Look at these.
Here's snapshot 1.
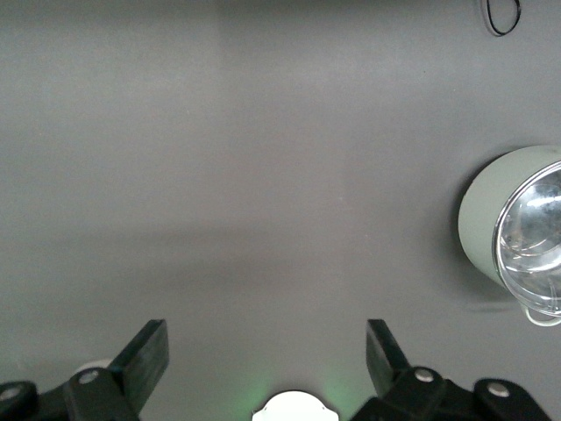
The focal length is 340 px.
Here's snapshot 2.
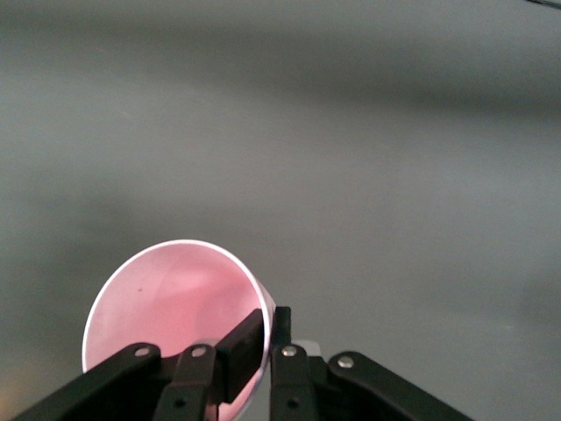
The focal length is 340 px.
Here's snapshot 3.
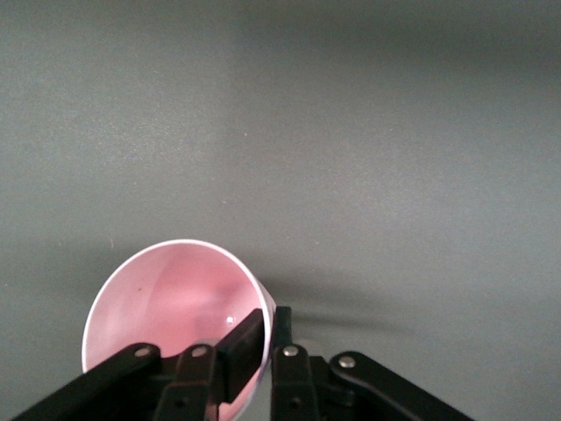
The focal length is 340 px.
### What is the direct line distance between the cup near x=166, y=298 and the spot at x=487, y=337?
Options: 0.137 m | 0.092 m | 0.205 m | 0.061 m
0.205 m

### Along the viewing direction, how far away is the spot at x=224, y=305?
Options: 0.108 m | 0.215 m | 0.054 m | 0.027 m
0.215 m

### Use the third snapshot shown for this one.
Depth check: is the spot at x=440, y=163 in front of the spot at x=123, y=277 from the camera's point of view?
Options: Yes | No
No

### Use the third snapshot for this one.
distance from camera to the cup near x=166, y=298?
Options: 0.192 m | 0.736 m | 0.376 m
0.192 m

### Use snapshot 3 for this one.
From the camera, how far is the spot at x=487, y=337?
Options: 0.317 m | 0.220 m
0.220 m

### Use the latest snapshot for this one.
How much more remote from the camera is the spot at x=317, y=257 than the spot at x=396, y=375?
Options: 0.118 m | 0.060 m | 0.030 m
0.118 m

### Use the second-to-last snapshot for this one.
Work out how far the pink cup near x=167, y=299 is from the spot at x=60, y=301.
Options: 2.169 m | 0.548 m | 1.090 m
0.548 m

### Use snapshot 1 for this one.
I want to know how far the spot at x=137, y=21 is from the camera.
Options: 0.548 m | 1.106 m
0.548 m

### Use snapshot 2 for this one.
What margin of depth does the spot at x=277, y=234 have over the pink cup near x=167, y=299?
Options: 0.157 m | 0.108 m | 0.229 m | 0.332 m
0.332 m

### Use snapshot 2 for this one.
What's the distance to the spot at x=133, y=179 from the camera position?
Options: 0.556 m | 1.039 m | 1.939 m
0.556 m

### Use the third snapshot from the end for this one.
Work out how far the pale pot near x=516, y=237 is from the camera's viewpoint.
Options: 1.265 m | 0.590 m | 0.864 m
0.590 m

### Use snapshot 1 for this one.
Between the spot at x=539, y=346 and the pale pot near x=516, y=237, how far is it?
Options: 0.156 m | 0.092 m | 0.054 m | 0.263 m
0.263 m

